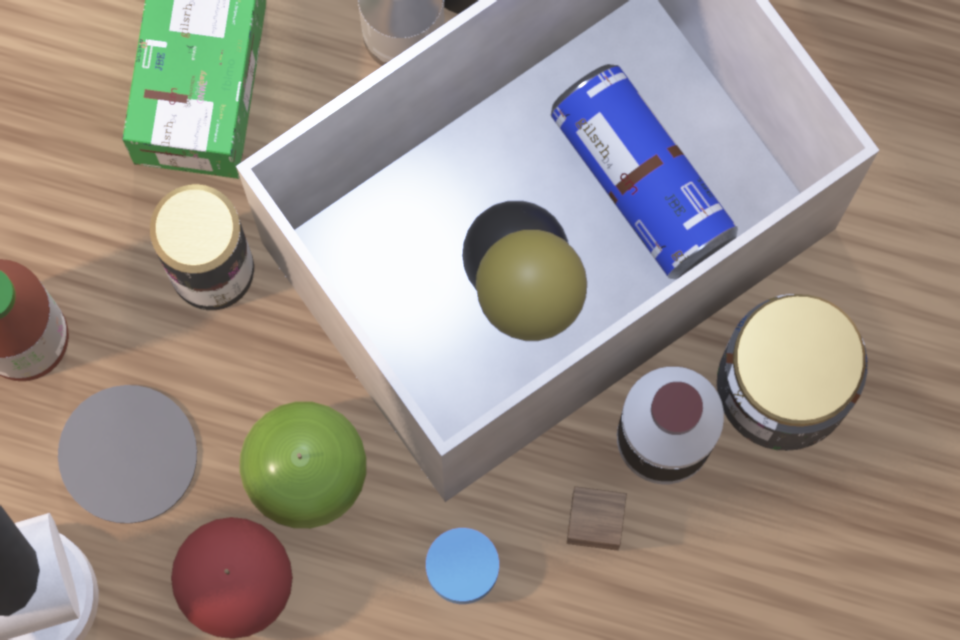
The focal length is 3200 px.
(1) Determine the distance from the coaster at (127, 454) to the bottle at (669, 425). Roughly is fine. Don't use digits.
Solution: Thirty-five centimetres
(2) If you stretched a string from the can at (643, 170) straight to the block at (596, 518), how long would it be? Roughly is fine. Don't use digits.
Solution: Twenty-one centimetres
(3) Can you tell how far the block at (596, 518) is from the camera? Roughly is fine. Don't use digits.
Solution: One hundred ninety-five centimetres
